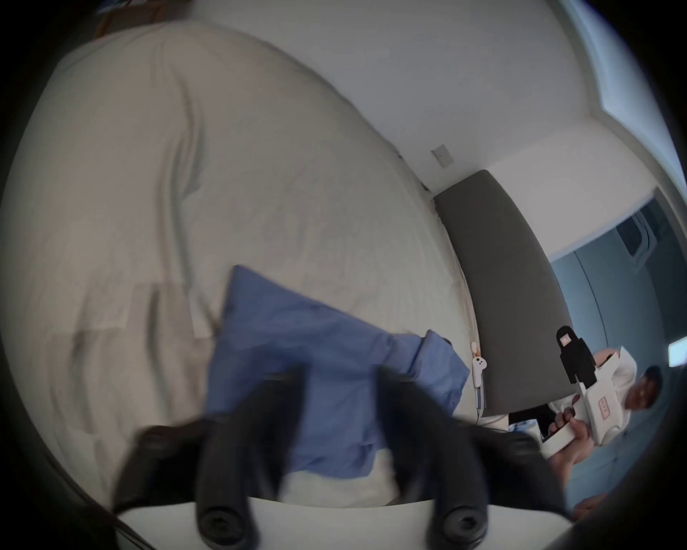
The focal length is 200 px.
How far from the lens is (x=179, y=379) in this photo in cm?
10.0

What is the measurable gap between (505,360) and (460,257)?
63.6cm

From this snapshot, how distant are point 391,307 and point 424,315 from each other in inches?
5.99

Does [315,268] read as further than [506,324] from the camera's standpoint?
No

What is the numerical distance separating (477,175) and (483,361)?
1254 mm

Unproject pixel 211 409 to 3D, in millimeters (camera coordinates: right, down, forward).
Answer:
(-96, 97, 106)

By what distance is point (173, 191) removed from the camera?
0.137 metres

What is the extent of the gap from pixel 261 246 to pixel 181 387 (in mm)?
150

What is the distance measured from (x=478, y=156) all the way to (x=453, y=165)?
0.210 metres

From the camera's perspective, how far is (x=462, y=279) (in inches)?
39.97

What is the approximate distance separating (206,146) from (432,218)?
1090 millimetres

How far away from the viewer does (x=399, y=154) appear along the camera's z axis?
118.8 centimetres

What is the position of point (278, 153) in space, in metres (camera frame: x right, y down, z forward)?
(-0.102, -0.194, 0.274)

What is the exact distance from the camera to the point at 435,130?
1.005m

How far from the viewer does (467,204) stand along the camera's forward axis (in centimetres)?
116.4

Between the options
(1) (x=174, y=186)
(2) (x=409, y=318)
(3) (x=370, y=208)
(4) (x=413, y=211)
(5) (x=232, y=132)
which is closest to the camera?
(1) (x=174, y=186)

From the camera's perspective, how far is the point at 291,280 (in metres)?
0.211

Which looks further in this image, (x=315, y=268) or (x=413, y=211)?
(x=413, y=211)

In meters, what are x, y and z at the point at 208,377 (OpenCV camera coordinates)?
(-0.100, 0.075, 0.117)

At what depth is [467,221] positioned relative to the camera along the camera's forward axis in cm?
112.3

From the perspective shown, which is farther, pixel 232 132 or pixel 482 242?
pixel 482 242

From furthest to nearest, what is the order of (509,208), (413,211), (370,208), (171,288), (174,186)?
(509,208) > (413,211) > (370,208) > (174,186) > (171,288)

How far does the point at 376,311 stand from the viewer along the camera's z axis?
1.001 feet
